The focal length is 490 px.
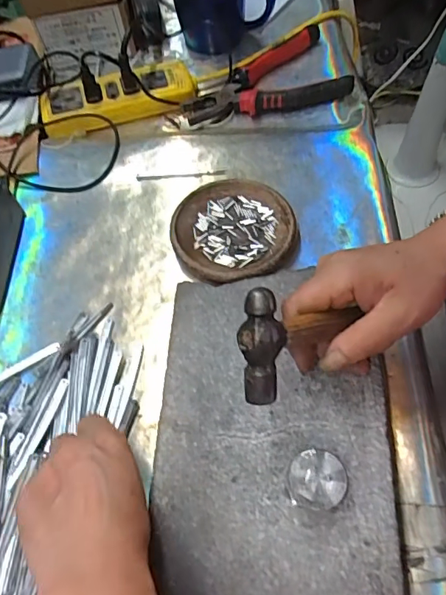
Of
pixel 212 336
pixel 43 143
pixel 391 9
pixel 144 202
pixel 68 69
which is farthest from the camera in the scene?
pixel 391 9

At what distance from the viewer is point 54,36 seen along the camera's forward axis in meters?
0.58

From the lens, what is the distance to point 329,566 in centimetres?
28.6

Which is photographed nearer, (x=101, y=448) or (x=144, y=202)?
(x=101, y=448)

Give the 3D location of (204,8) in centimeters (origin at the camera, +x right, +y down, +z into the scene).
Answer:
(-2.1, -33.8, 56.3)

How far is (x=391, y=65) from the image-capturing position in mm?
1240

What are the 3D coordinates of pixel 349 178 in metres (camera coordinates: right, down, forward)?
(0.129, -0.121, 0.490)

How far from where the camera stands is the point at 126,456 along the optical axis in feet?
1.02

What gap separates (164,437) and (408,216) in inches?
35.34

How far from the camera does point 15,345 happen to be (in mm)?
434

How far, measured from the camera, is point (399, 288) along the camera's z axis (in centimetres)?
29.6

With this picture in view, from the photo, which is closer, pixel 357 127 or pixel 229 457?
pixel 229 457

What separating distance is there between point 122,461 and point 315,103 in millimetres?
449

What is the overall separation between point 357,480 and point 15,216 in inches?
15.80

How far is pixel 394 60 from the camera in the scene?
48.38 inches

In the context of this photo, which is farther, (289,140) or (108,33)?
(108,33)

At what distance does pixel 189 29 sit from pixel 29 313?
396 mm

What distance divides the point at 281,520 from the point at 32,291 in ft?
0.99

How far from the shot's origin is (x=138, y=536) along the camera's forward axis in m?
0.27

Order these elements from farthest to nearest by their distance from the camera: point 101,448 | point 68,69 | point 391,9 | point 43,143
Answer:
point 391,9
point 68,69
point 43,143
point 101,448

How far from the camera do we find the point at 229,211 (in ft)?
1.55

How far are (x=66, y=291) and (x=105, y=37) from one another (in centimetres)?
34.6

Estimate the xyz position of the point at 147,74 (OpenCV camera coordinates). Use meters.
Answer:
(-0.087, -0.258, 0.560)
